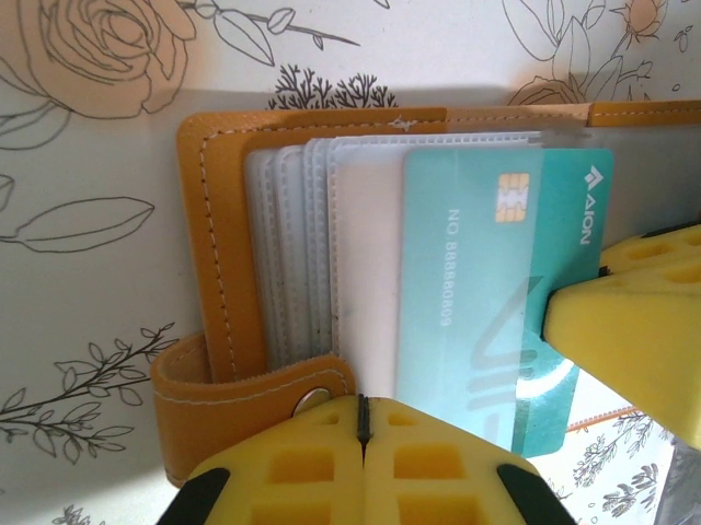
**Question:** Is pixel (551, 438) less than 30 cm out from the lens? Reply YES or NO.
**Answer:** YES.

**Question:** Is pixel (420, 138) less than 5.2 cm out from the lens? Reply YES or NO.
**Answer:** NO.

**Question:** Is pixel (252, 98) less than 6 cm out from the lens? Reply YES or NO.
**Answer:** NO.

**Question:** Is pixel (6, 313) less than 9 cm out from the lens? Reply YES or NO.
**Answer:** YES.

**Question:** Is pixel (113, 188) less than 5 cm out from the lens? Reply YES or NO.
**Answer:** NO.

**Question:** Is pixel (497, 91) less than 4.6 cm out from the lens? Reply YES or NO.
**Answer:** NO.

